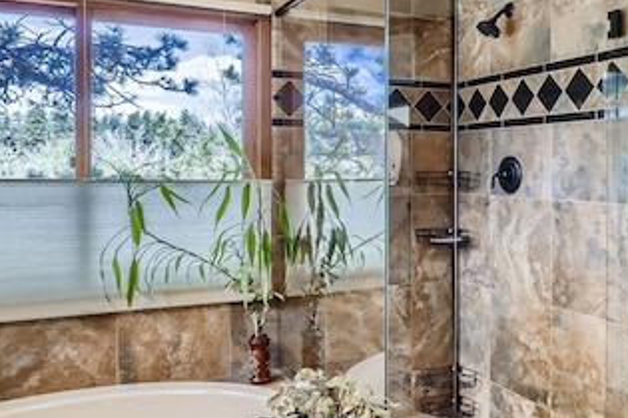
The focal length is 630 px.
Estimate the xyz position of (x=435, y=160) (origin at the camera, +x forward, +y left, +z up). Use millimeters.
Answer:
(2566, -514, 205)

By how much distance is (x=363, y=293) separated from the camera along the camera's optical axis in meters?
2.50

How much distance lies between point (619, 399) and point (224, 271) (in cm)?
183

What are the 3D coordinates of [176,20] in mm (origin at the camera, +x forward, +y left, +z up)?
(3026, 618, 883)

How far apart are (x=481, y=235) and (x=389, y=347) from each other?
923 mm

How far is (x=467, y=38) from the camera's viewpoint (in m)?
2.88

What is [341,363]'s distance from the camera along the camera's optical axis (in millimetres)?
2608

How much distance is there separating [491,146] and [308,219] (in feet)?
3.09

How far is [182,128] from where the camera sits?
120 inches

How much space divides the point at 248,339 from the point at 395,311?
38.7 inches

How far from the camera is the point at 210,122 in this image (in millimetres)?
3087

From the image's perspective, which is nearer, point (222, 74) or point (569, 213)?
point (569, 213)

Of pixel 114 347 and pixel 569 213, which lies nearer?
pixel 569 213

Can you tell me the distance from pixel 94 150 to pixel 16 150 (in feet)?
0.93

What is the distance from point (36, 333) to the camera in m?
2.93

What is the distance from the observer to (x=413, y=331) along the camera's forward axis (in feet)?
8.72

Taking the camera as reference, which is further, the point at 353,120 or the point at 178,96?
the point at 178,96

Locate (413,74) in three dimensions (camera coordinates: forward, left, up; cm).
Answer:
(251, -41, 55)

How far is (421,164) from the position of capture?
249cm

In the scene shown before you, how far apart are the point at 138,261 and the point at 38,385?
2.02ft

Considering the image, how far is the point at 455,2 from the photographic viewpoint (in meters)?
2.70
